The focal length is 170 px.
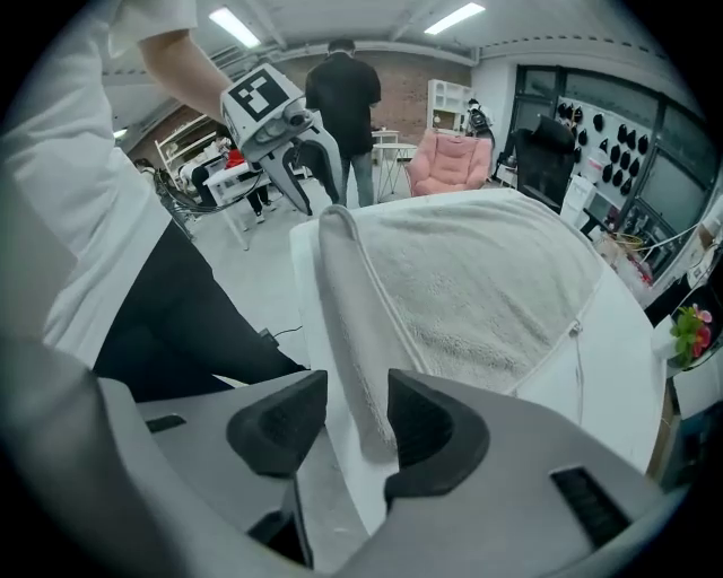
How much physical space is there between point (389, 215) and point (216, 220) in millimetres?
3199

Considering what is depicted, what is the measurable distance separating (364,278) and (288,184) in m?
0.160

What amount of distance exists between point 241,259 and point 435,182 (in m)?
1.990

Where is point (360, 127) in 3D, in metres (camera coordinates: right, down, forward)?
(0.008, -1.095, 0.924)

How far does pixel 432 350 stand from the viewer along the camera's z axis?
14.5 cm

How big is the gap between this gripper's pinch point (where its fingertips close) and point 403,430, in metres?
0.052

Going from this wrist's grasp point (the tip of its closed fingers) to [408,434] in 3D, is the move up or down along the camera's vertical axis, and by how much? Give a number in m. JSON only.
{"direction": "down", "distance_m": 0.026}

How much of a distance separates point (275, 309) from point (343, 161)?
48.95 inches

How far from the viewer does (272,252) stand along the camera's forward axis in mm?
1527

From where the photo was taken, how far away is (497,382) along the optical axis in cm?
11.8

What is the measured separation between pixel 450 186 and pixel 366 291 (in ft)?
5.255

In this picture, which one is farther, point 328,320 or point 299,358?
point 299,358

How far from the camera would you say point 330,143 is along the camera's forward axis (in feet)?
0.637

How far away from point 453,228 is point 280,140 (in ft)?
0.967

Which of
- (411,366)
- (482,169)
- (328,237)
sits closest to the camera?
(411,366)

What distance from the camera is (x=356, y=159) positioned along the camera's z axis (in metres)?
1.134

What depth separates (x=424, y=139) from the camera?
1.289 m

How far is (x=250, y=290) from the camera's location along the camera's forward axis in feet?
4.111

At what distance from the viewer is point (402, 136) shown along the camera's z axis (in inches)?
116.21

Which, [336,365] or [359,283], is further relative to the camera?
[359,283]

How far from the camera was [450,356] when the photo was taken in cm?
14.0

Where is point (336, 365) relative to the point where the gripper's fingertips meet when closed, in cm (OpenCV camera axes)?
(-1.5, 2.1, 4.2)

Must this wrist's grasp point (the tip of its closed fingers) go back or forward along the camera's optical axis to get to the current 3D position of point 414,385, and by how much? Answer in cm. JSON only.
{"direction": "back", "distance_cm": 2.8}

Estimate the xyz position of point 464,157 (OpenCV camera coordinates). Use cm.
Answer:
(96.6, -118.0, 120.1)

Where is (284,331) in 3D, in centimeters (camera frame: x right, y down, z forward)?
(-48.7, 29.5, 102.7)

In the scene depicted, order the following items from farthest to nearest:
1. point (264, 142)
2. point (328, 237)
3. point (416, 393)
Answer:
point (328, 237) → point (264, 142) → point (416, 393)

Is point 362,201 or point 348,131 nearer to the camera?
point 348,131
